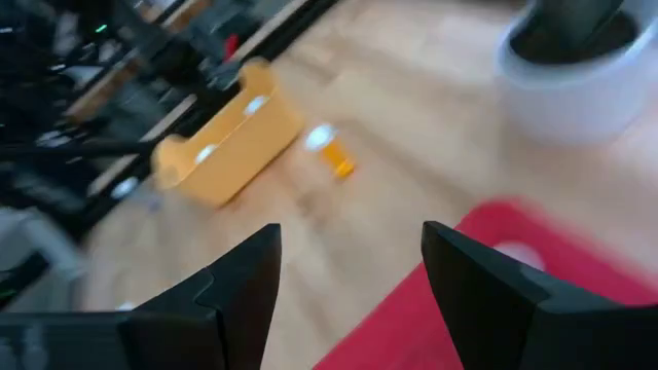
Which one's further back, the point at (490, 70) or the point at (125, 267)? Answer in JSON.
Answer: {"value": "point at (125, 267)"}
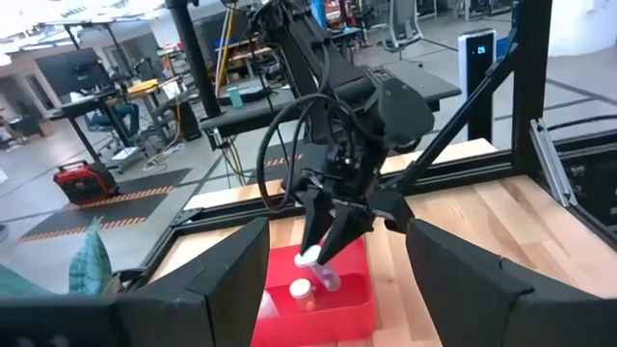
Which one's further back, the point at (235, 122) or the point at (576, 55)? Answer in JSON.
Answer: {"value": "point at (576, 55)"}
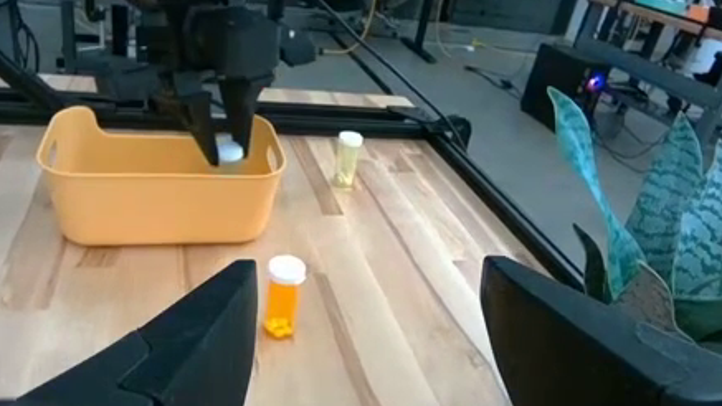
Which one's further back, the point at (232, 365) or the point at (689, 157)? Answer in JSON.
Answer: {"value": "point at (689, 157)"}
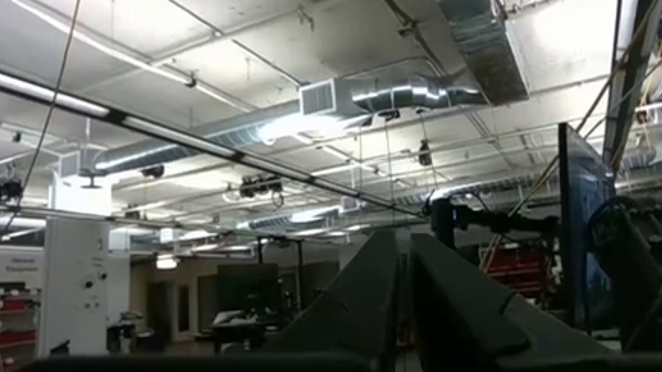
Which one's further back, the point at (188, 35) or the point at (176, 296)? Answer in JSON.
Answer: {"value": "point at (176, 296)"}
